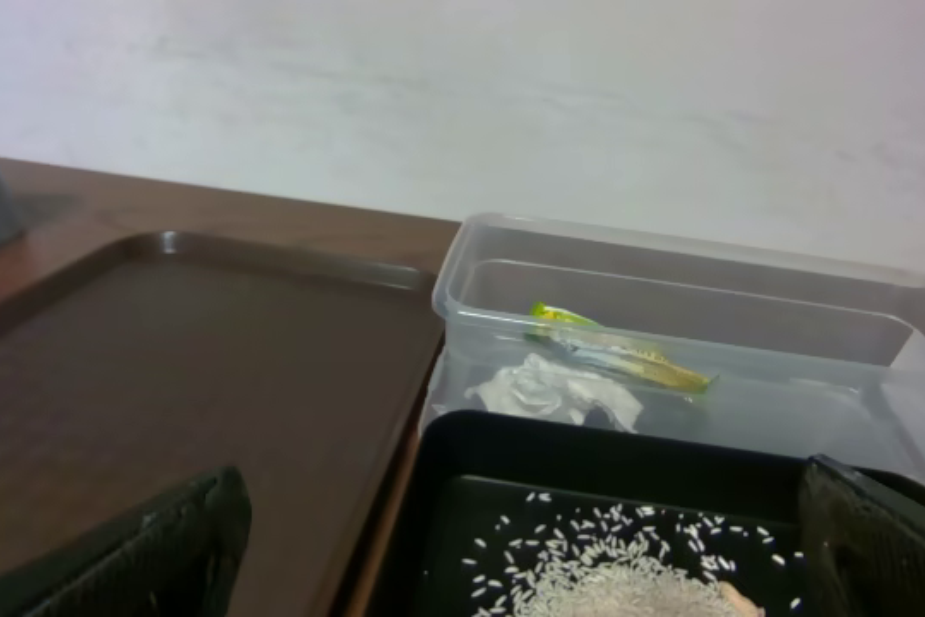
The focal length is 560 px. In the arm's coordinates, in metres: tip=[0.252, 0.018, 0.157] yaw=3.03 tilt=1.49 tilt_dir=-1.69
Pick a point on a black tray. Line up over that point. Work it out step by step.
Black tray: at (494, 456)
Going straight down, the gripper lands: below the image
Offset right in the image ≈ 0.002 m
Offset up in the image ≈ 0.160 m
Image right, in the arm's axes = (cos(yaw), sin(yaw)) = (cos(3.03), sin(3.03)) = (-0.994, 0.111)
Image up, in the arm's axes = (-sin(yaw), cos(yaw)) = (-0.111, -0.994)
Move = offset right × image right + offset up × image up = 0.002 × (-0.994, 0.111) + 0.160 × (-0.111, -0.994) = (-0.020, -0.159) m
Goal = tip + move = (0.252, 0.018) + (-0.020, -0.159) = (0.232, -0.141) m
Length of the move = √((-0.020)² + (-0.159)²) = 0.160 m
Lined up to begin with (within 0.02 m)? 0.160 ≥ 0.02, so no
